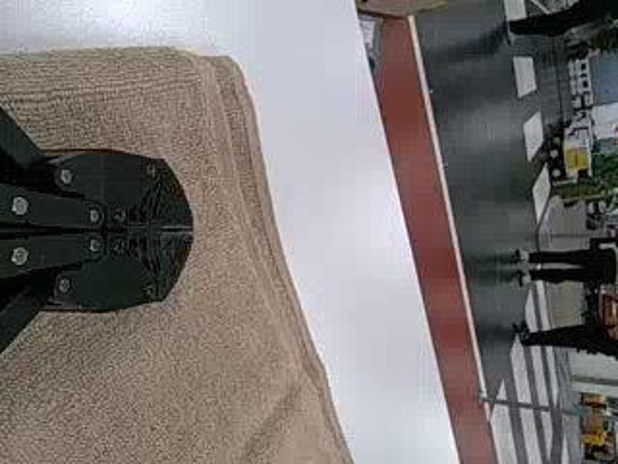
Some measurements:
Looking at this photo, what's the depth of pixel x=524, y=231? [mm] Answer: 5240
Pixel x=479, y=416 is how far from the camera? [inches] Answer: 129.1
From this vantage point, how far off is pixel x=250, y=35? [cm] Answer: 28.7
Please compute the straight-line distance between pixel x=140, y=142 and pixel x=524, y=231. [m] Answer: 5.788
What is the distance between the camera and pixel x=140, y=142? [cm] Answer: 21.4
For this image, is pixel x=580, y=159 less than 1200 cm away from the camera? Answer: Yep
